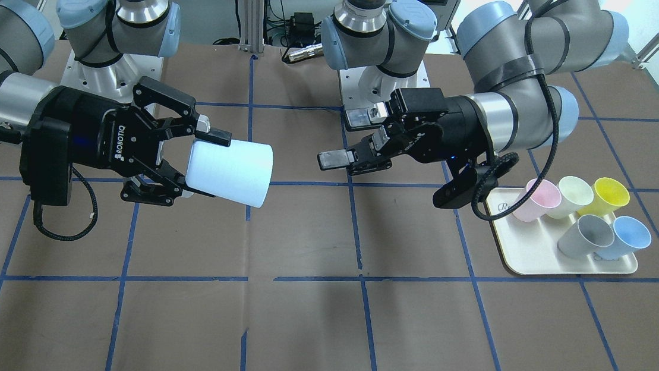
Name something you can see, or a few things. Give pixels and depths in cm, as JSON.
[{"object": "pale green plastic cup", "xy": [574, 193], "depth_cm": 93.2}, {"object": "yellow plastic cup", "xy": [609, 195], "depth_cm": 93.5}, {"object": "grey plastic cup", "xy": [588, 232], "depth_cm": 88.7}, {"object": "aluminium frame post", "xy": [252, 12], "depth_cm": 109.4}]
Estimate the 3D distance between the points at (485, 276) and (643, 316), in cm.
32.0
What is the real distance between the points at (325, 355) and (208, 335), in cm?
22.6
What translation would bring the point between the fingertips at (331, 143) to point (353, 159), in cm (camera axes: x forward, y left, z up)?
5.3, -3.3, -1.0
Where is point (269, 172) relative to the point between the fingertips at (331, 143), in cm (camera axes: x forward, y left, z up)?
-1.8, 6.9, -3.4
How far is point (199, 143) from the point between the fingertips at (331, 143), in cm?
14.4
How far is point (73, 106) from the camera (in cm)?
40.4
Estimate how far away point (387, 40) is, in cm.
93.4
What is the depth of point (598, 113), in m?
1.13
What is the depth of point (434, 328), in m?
0.82
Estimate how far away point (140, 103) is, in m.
0.42
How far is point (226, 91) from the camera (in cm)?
110.8
